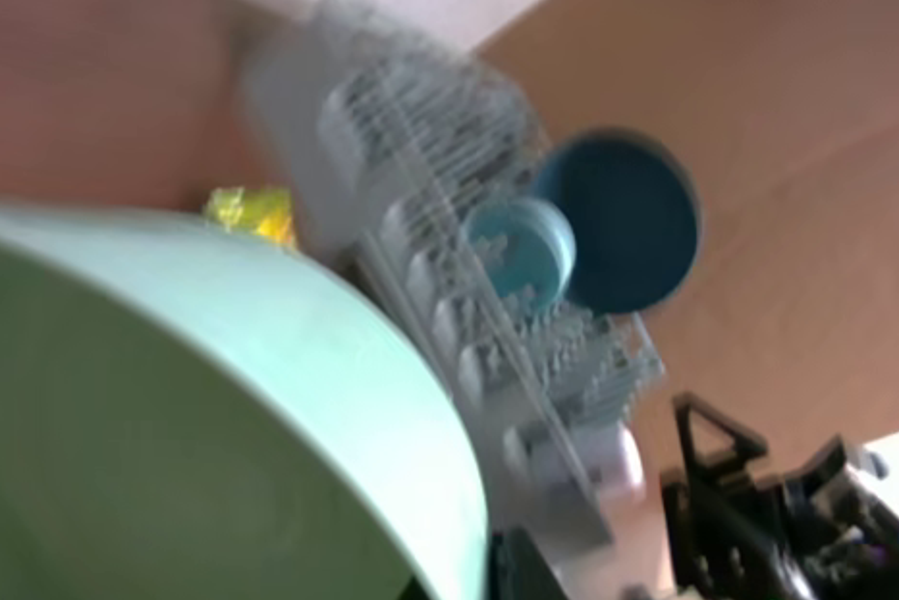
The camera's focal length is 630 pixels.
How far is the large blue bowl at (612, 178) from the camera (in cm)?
66.1
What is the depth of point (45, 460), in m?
0.116
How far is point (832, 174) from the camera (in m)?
0.849
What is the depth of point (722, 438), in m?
0.473
